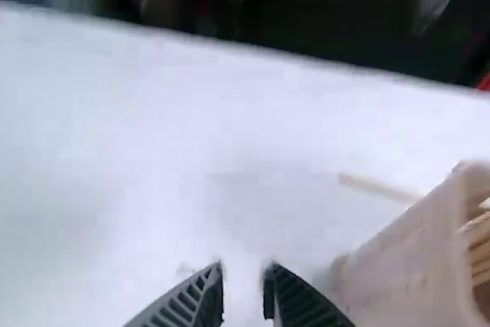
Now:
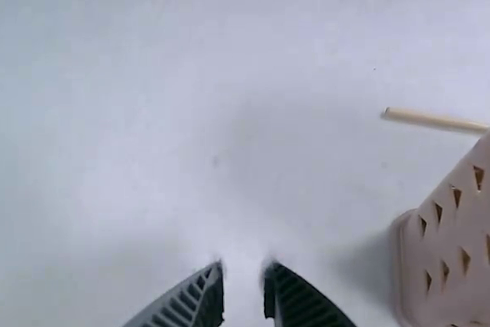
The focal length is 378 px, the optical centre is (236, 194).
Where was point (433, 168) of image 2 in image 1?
[369, 221]
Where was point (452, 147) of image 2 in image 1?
[385, 206]
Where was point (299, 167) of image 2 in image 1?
[272, 212]
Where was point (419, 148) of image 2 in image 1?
[361, 205]
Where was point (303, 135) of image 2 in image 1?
[278, 187]
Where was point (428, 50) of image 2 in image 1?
[379, 128]
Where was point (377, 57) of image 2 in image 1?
[339, 130]
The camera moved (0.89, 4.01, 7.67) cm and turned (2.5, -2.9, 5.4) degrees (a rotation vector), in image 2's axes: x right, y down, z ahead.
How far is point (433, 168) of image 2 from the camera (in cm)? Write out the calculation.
In image 1: (369, 221)
Lens distortion: small
Without the rotation = (369, 221) rotated by (-2.5, 2.9, -5.4) degrees = (394, 224)
Parallax in y = 224 - 168 = 56 px
Pixels from centre = 224 - 194 = 30 px
Depth = (focal length * move down - pixels from centre * move ahead) / parallax = (378 * 4.01 - 30 * 7.67) / 56 = (1515.78 - 230.1) / 56 = 1285.68 / 56 = 23.0 cm
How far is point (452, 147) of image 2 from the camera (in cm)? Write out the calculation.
In image 1: (385, 206)
Lens distortion: small
Without the rotation = (385, 206) rotated by (-2.5, 2.9, -5.4) degrees = (409, 208)
Parallax in y = 208 - 147 = 61 px
Pixels from centre = 208 - 194 = 14 px
Depth = (focal length * move down - pixels from centre * move ahead) / parallax = (378 * 4.01 - 14 * 7.67) / 61 = (1515.78 - 107.38) / 61 = 1408.4 / 61 = 23.1 cm
